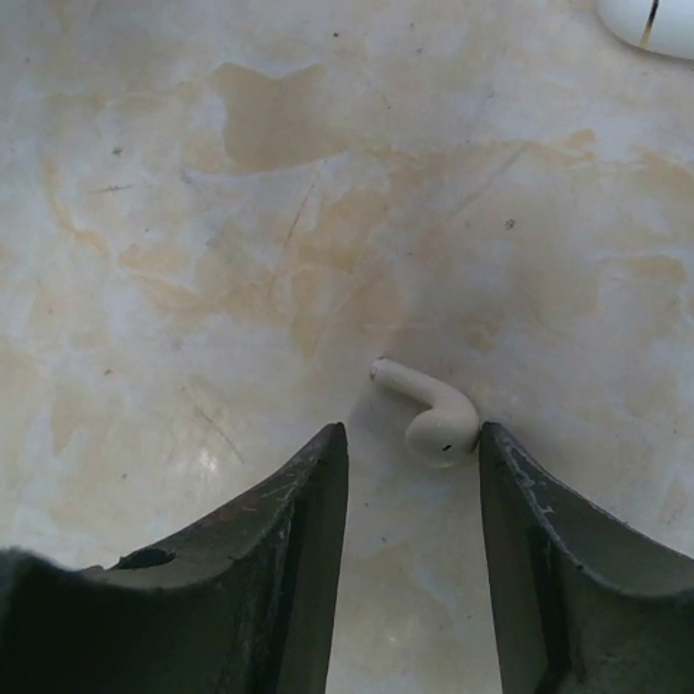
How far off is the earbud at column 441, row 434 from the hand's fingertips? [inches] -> approx. 0.3in
